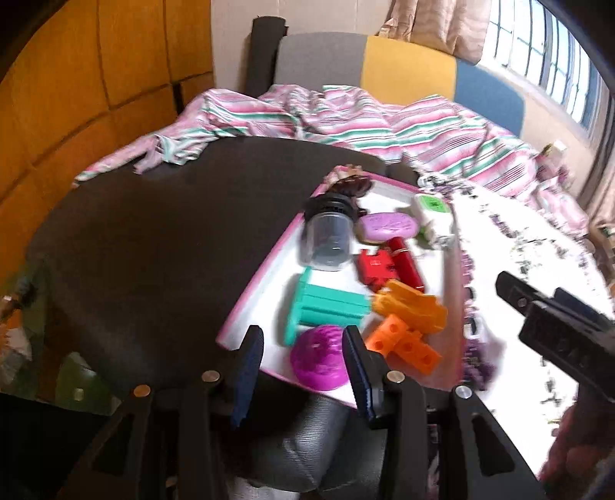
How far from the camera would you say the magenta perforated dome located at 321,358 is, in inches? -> It's about 6.1 in away.
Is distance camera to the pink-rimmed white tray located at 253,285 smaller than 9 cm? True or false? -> false
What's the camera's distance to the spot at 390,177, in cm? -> The depth is 39.5 cm.
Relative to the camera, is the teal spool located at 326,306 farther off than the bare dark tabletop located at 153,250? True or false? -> false
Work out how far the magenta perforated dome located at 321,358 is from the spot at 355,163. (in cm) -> I'd say 38.8 cm.
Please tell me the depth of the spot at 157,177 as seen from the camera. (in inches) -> About 16.0 in.
